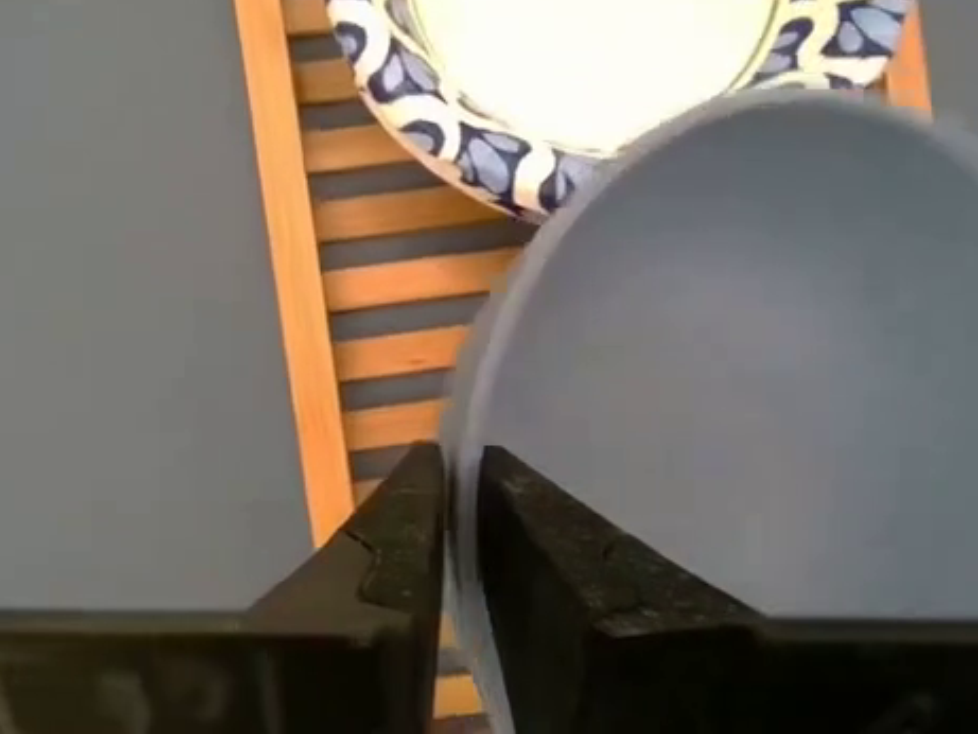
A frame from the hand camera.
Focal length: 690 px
left/right shift for the light blue bowl at <771, 374> (m): 0.068 to the right
